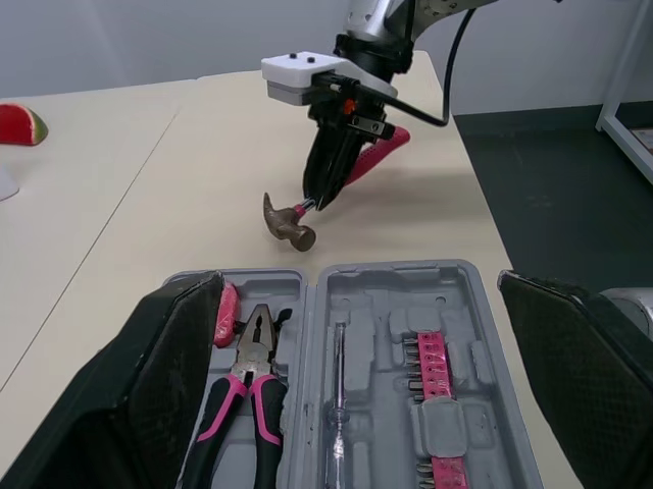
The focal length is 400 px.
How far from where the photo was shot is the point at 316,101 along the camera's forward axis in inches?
11.01

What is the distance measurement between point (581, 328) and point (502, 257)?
10.54 inches

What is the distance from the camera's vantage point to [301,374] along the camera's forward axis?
25.8 cm

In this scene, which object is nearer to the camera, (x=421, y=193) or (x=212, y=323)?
(x=212, y=323)

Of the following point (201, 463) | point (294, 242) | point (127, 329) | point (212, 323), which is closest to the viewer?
point (127, 329)

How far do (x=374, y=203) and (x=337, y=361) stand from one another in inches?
6.93

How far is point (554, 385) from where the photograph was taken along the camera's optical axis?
0.077 meters

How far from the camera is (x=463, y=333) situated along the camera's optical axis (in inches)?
10.58

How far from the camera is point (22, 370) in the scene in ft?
1.031

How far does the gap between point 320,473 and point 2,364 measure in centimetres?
28.1

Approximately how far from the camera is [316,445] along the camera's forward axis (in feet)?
0.729

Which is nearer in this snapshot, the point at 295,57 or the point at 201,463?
the point at 201,463

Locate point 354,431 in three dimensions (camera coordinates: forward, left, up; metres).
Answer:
(0.237, -0.015, -0.109)

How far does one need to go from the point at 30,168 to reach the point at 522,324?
2.164 feet

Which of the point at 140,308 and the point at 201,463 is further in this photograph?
the point at 201,463

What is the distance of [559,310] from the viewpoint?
7.7cm

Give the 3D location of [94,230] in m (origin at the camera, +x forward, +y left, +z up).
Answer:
(0.429, 0.252, 0.017)

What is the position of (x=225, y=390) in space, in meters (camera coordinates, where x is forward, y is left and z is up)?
(0.248, 0.063, -0.089)

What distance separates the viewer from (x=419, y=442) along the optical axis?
22.2 cm

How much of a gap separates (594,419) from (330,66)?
0.255 m

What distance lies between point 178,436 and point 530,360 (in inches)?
2.86

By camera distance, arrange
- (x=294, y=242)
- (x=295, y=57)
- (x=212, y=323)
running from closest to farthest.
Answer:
(x=212, y=323) < (x=295, y=57) < (x=294, y=242)

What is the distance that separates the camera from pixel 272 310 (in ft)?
1.018
